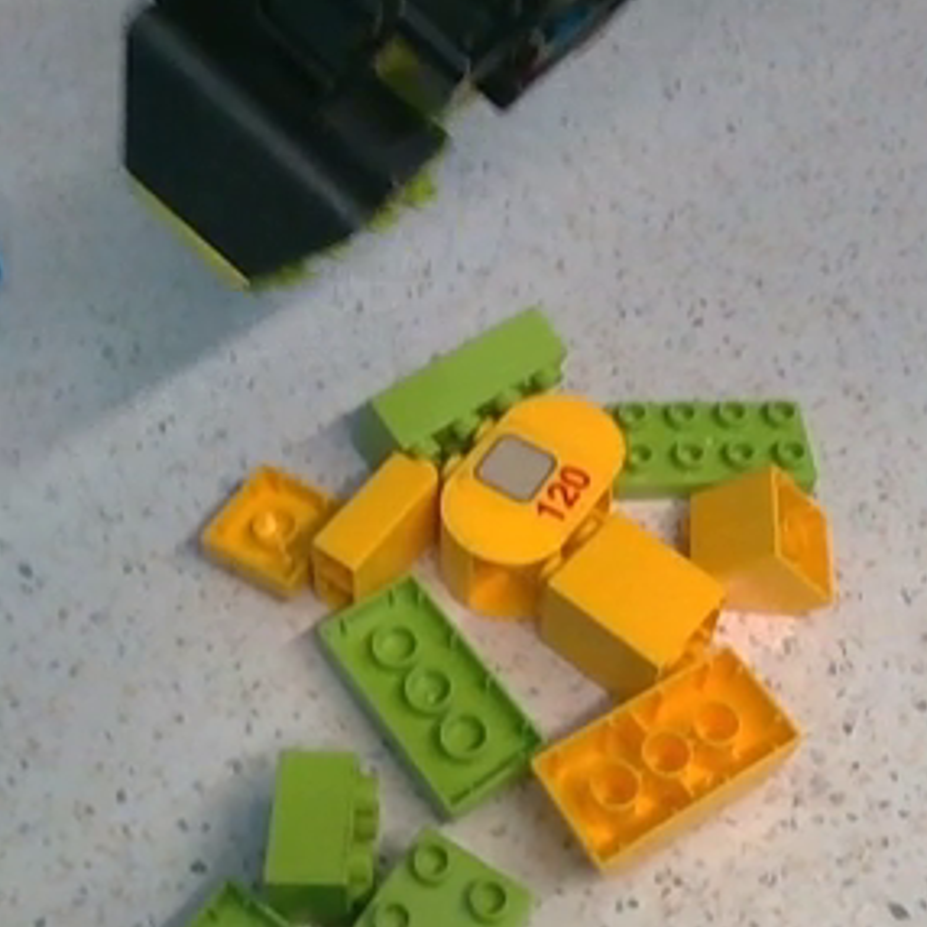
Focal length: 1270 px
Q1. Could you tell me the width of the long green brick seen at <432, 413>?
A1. 0.025 metres

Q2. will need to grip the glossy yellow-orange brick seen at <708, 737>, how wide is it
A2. 0.032 metres

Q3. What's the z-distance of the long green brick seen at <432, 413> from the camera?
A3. 0.376 metres

